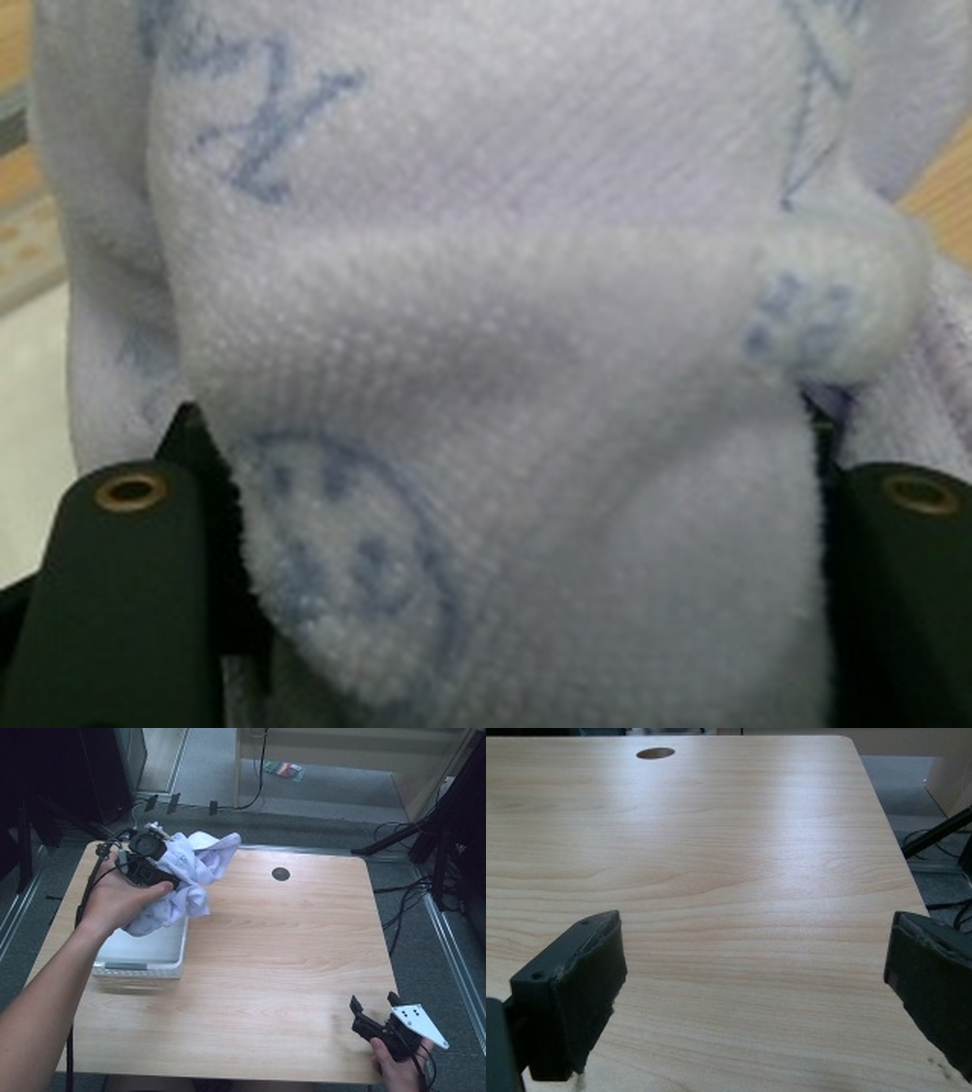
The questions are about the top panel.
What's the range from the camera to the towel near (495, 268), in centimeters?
6.0
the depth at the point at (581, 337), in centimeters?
6.2
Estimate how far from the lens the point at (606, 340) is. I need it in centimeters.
6.3
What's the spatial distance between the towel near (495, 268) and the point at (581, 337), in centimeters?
0.8
